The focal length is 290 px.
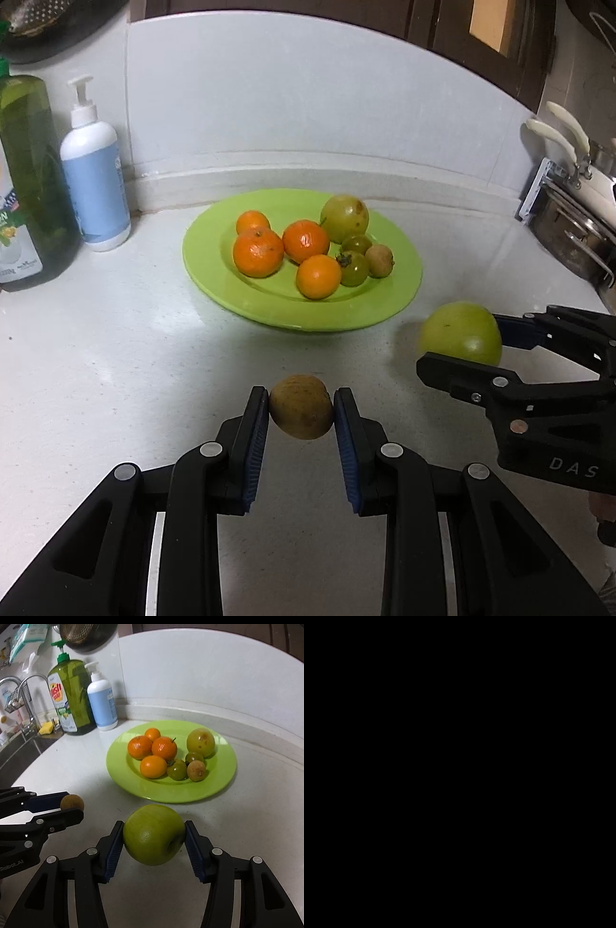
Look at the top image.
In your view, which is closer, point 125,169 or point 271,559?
point 271,559

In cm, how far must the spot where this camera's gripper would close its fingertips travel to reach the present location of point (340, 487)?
6.1

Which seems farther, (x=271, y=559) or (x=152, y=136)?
(x=152, y=136)

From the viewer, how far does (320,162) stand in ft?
1.146

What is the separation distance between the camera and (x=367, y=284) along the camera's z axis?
0.247 meters

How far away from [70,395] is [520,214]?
0.771m

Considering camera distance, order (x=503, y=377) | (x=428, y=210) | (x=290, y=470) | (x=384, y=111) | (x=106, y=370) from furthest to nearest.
(x=428, y=210) > (x=384, y=111) > (x=106, y=370) > (x=290, y=470) > (x=503, y=377)

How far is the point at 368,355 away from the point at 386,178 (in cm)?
29.3

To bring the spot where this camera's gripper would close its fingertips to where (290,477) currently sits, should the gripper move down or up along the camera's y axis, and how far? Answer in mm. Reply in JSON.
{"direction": "down", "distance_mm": 49}

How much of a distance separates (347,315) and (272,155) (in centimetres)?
24.4

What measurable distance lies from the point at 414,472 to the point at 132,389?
0.169 metres

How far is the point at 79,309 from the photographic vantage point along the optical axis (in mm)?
193

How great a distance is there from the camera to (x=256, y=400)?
0.103 m

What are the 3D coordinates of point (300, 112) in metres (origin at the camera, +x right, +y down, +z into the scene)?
(-0.008, -0.237, 0.296)

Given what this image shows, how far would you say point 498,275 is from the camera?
316 mm

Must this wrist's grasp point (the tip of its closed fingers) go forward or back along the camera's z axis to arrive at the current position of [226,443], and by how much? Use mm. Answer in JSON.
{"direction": "back", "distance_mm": 48}

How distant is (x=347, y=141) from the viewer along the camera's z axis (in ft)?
1.116

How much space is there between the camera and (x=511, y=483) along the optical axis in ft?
0.450

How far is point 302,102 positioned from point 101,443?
1.252ft

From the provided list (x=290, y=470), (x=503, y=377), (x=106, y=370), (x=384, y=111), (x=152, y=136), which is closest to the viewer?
(x=503, y=377)

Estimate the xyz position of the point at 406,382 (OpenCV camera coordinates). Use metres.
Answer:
(0.069, 0.051, 0.190)

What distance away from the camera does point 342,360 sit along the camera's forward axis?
19.7 centimetres

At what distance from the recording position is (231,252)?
25.3cm

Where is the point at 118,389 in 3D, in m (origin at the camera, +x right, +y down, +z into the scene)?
(-0.123, 0.052, 0.155)

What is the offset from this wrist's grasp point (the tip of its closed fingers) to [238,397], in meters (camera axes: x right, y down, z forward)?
(-0.038, 0.013, 0.038)

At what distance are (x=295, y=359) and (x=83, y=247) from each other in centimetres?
27.4

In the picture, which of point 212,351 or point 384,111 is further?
point 384,111
